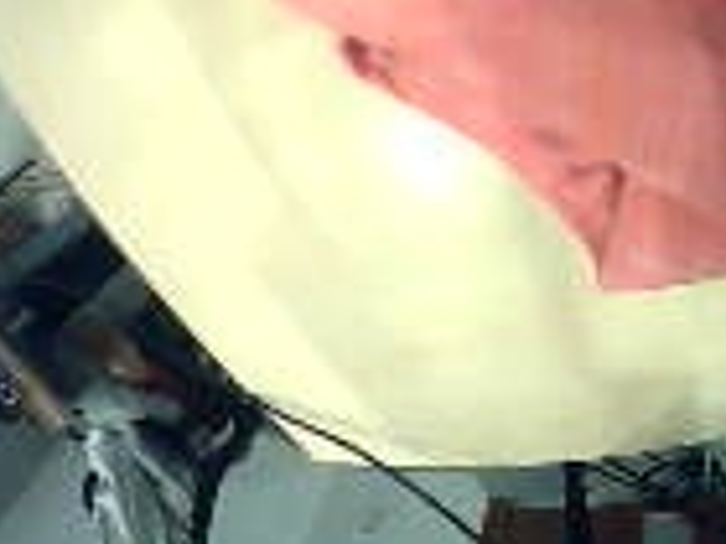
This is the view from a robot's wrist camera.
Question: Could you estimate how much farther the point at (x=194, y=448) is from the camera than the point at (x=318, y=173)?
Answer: 80.4 cm

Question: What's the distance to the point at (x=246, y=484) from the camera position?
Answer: 193.6 cm

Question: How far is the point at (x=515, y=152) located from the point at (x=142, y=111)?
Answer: 19.5 cm

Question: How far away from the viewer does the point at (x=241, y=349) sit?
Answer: 30.1 cm

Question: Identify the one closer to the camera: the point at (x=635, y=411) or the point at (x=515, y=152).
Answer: the point at (x=515, y=152)

